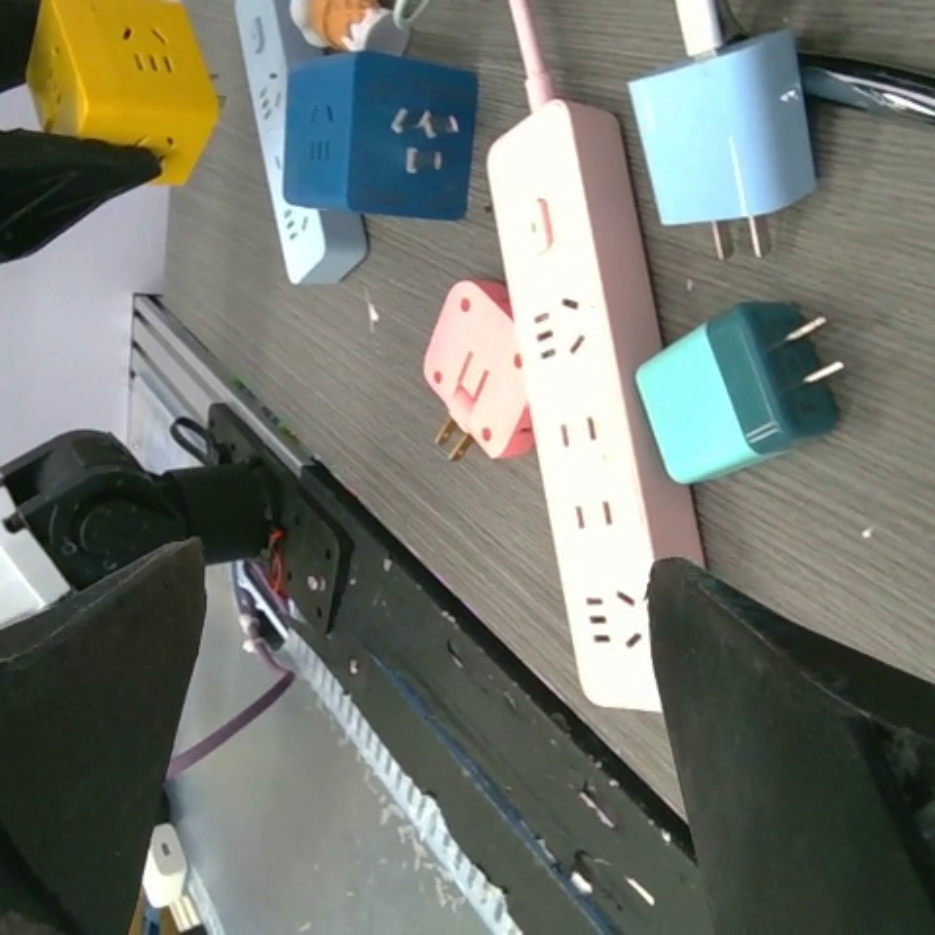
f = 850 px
1. If a robot misplaced the pink plug seen at column 474, row 361 onto the teal plug seen at column 737, row 394's location, which direction in the image fixes it, right or left?
left
2. Suppose a person claims the blue cube seen at column 382, row 108 is closer to the lens than the blue charger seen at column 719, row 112. Is that person right or wrong?
wrong
3. Moving rightward in the image from the blue charger, is the gripper heading toward or away from the pink plug seen at column 474, row 361?
away from
4. After mirroring the image left-to-right, would the blue cube seen at column 382, row 108 sit to the left or right of the blue charger?
right
5. Seen from the camera, which direction should I sweep my arm to get from the blue cube seen at column 382, row 108 over to the teal plug seen at column 737, row 394: right or left?
right
6. Relative to the pink plug seen at column 474, row 361, does the teal plug seen at column 737, row 394 belong to the foreground or the background of the shot?
the foreground
